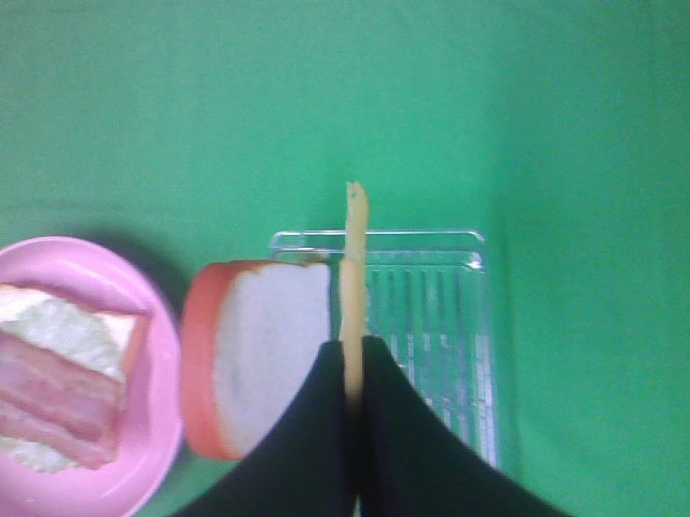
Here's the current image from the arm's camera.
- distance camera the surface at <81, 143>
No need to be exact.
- Estimated at 43 centimeters.
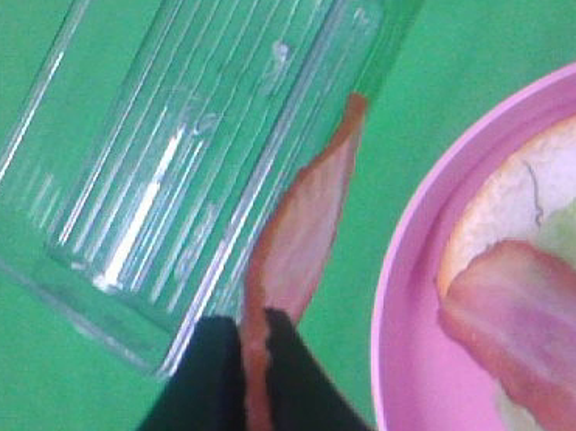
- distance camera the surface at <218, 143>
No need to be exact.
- Estimated at 36 centimeters.
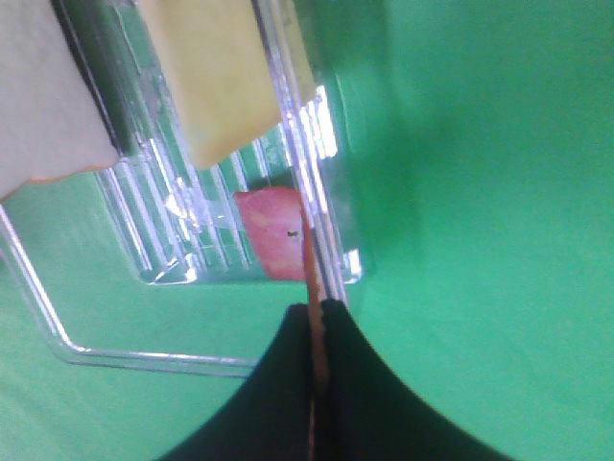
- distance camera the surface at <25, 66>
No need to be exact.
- Estimated at 17 centimeters.
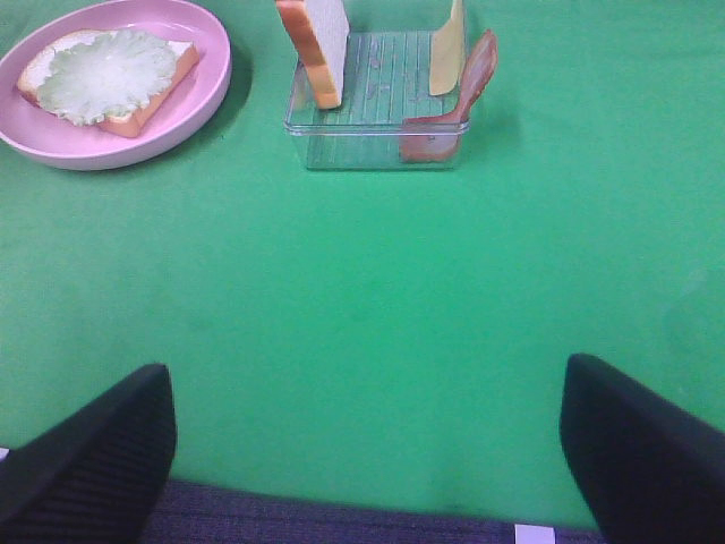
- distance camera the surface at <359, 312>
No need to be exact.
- Estimated at 37 centimeters.
